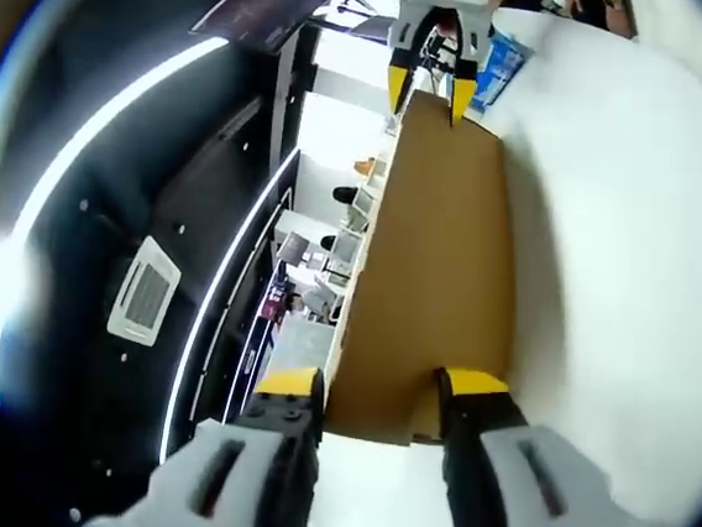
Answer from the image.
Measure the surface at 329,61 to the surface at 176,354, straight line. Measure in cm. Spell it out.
Five hundred fifty-five centimetres
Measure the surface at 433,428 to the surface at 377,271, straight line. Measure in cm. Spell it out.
Nine centimetres
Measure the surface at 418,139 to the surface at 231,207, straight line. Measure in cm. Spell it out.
Four hundred thirty-seven centimetres
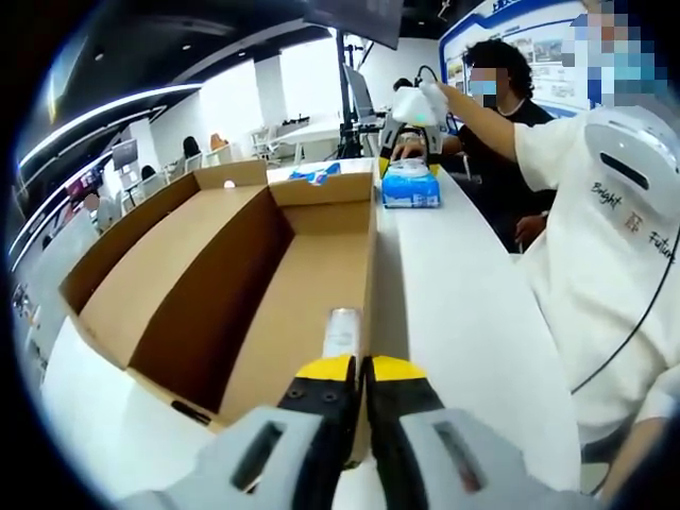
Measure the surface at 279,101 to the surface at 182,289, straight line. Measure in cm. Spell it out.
Five hundred centimetres
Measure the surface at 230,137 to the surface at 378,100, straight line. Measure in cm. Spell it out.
Three hundred thirty-three centimetres
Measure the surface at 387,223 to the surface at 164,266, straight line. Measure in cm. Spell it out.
Thirty-one centimetres
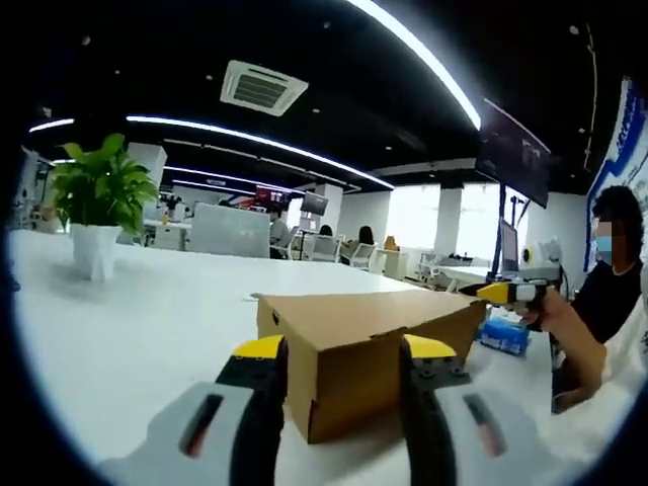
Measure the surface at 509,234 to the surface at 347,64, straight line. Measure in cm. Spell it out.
Two hundred thirty-one centimetres
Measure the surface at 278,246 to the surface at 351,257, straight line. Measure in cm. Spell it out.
One hundred forty-five centimetres
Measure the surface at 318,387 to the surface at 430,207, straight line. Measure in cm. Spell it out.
Five hundred fifty-three centimetres
